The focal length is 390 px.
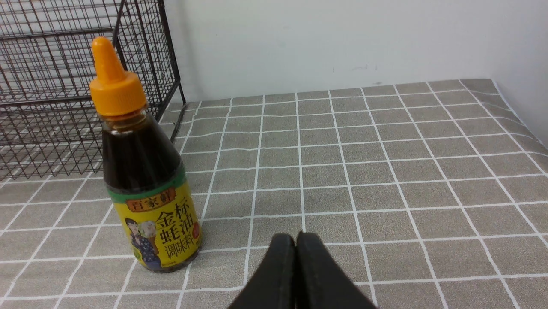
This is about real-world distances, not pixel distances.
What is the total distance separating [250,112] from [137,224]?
29.6 cm

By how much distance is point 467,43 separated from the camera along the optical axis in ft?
1.794

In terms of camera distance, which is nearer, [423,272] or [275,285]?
[275,285]

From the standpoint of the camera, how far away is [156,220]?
285 mm

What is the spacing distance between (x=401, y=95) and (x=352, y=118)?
0.095 meters

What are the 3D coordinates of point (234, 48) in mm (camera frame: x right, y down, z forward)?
(-67, -160, 550)

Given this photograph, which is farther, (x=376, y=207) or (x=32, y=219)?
(x=32, y=219)

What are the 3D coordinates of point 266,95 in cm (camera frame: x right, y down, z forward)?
(-2.4, -10.0, 58.9)

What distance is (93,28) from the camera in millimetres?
529

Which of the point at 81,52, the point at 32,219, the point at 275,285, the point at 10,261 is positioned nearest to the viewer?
the point at 275,285

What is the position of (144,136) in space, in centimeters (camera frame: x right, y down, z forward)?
(-9.3, -1.7, 26.4)

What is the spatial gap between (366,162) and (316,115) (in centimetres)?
12.4

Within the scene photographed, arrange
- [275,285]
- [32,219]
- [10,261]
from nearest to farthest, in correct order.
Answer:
[275,285] < [10,261] < [32,219]

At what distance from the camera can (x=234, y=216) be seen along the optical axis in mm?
373

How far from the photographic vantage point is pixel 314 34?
0.538m

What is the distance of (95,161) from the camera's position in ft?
1.549

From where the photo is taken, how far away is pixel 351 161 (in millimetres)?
433

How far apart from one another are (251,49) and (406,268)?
1.219 ft

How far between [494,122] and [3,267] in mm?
541

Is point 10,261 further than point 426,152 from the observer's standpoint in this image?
No

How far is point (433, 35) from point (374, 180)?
264 mm

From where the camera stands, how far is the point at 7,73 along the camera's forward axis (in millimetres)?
561

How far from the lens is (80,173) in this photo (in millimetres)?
454
